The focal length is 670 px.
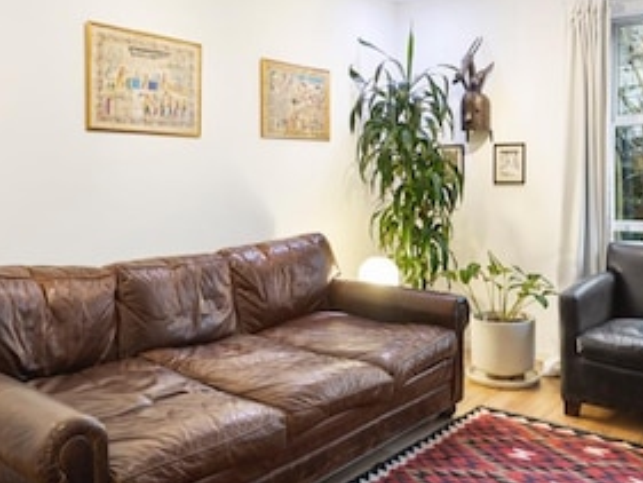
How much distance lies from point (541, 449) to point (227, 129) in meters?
2.35

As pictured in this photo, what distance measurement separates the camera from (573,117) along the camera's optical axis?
423 centimetres

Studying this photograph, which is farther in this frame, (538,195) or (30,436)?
(538,195)

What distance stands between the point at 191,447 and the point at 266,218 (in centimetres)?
208

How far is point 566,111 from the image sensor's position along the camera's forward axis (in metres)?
4.29

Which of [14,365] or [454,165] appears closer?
[14,365]

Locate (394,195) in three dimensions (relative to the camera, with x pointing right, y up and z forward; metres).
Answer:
(0.50, 0.33, 4.51)

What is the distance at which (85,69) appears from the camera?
3.13 meters

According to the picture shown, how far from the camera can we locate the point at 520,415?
370 cm

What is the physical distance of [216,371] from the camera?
114 inches

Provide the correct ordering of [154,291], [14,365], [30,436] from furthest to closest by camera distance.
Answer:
[154,291] > [14,365] > [30,436]

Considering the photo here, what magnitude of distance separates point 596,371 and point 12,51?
320cm

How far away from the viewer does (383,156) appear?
14.7 ft

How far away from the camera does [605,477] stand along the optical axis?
2953 mm

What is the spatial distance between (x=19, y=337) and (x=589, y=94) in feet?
11.5

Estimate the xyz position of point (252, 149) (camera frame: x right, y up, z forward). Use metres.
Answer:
(-0.41, 0.57, 4.02)

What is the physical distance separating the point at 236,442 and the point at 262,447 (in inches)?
5.0

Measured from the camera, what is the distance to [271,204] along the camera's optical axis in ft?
13.7

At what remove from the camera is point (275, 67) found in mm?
4085

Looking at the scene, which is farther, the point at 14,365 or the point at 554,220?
the point at 554,220

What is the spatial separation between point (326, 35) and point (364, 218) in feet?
4.46

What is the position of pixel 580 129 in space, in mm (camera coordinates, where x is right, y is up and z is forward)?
(1680, 736, 4211)

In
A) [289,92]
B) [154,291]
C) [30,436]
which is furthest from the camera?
[289,92]
